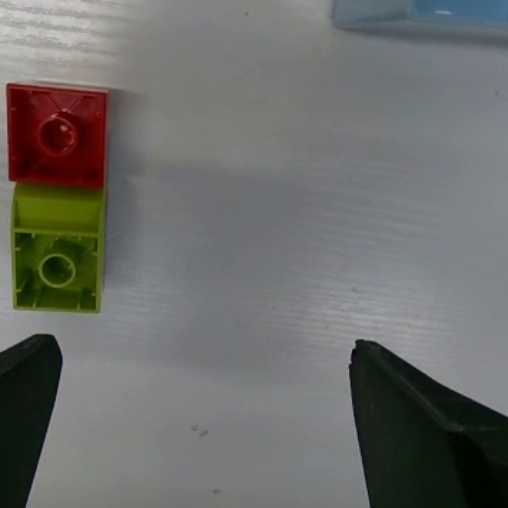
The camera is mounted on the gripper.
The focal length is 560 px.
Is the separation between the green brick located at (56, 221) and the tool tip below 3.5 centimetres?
nope
